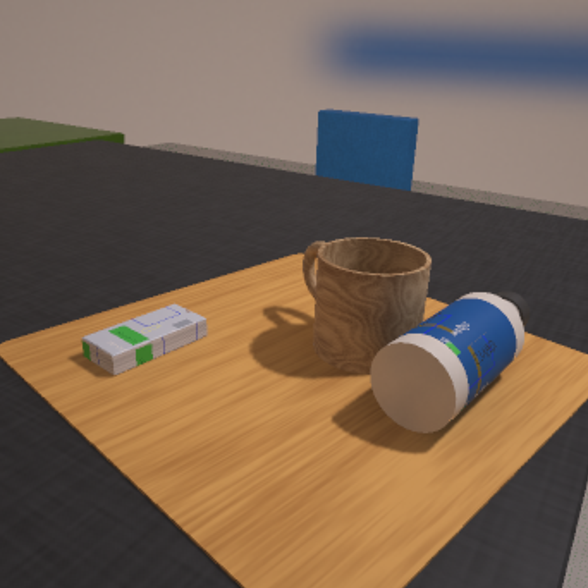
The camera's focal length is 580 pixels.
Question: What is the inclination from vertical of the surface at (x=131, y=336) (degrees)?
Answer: 89 deg

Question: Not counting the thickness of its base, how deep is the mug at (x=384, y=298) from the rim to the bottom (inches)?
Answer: 3 in

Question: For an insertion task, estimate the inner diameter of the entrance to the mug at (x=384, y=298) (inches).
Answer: 3 in

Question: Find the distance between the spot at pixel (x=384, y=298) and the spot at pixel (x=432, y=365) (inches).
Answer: 3 in

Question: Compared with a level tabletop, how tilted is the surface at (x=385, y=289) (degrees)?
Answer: 90 deg

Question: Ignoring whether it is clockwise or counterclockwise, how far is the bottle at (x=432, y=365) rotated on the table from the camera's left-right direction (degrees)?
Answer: 50 deg

